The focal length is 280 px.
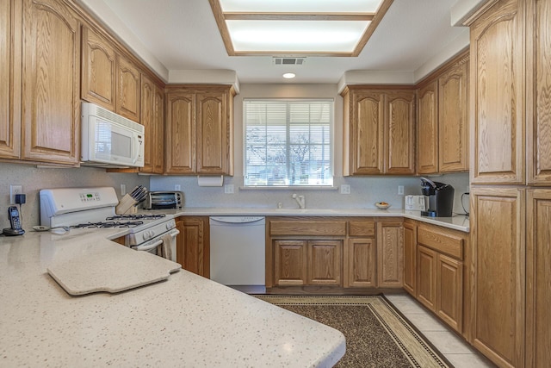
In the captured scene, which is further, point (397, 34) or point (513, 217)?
point (397, 34)

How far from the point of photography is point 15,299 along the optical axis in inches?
27.3

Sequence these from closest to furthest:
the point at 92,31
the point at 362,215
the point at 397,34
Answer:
1. the point at 92,31
2. the point at 397,34
3. the point at 362,215

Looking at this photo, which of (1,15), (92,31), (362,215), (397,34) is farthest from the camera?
(362,215)

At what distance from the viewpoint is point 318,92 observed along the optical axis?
11.6ft

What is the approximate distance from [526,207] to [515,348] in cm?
77

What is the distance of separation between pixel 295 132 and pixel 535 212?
8.25 feet

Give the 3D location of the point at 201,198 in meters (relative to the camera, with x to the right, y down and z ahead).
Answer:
(-0.94, 0.18, 3.53)

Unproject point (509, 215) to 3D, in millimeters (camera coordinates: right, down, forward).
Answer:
(1318, 180, 1578)

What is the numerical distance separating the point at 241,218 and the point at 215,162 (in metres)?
0.75

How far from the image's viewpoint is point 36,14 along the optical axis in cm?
150

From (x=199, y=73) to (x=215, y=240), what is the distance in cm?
187

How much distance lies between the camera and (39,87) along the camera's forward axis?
1.52 meters

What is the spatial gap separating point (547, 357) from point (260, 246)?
2.18m

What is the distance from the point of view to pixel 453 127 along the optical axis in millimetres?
2521

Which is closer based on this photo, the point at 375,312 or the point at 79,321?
the point at 79,321

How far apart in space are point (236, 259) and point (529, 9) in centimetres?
286

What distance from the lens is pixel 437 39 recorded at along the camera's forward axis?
8.00ft

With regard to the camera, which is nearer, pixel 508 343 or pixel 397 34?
pixel 508 343

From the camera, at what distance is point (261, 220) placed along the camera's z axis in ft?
9.71

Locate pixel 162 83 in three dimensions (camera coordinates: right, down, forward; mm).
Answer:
(-1266, -1126, 3129)

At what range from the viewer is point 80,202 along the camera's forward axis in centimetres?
208

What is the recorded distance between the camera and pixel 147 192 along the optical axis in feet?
10.4
